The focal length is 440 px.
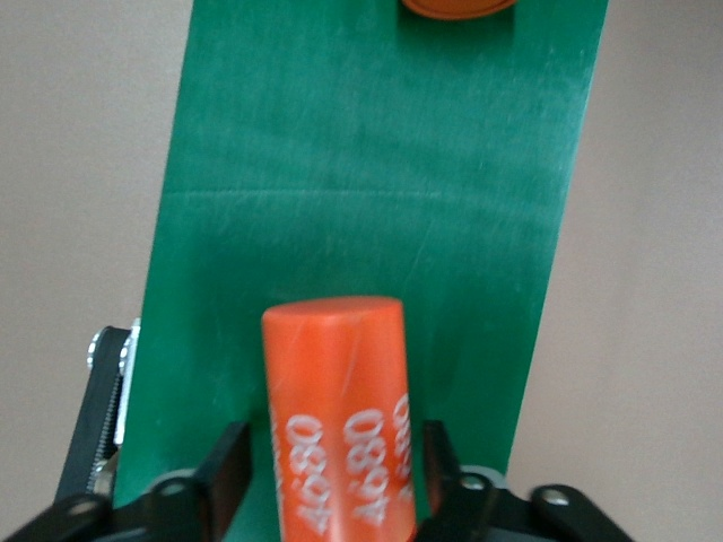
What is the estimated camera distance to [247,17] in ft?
0.490

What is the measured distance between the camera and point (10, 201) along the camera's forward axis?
0.209m

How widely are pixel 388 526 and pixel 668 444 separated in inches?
9.32

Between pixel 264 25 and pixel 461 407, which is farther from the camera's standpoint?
pixel 461 407

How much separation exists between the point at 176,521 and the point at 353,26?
0.158m

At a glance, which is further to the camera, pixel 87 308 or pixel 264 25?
pixel 87 308

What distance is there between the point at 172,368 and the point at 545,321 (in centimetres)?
19.9

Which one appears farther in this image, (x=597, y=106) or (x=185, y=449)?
(x=597, y=106)

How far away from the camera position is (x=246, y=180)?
153 mm

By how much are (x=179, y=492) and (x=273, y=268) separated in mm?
77

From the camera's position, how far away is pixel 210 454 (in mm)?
133

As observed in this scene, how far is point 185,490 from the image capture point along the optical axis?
11.1cm

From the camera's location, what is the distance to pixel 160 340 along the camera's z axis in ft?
0.516

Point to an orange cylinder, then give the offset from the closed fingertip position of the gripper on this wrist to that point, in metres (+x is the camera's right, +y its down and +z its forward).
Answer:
(336, 418), offset (0.002, -0.023, -0.045)

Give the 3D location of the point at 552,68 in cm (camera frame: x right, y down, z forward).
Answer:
(7.0, -7.8, 16.3)

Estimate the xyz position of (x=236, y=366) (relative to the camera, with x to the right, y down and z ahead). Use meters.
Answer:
(-0.048, 0.034, 0.162)

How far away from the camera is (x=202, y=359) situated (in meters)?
0.160

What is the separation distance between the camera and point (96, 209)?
21.5 cm
